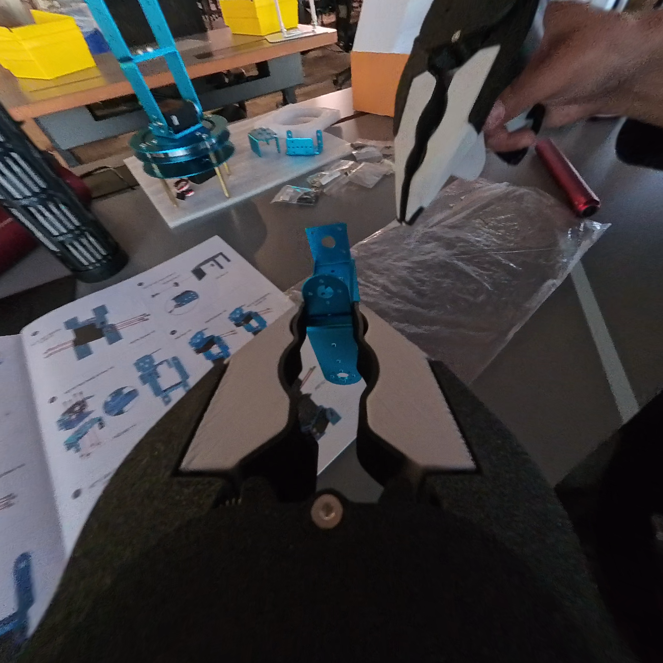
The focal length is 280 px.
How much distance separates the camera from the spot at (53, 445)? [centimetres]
Roughly 19.6 cm
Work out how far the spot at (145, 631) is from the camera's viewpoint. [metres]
Roughly 0.039 m
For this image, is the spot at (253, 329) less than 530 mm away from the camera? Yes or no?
Yes
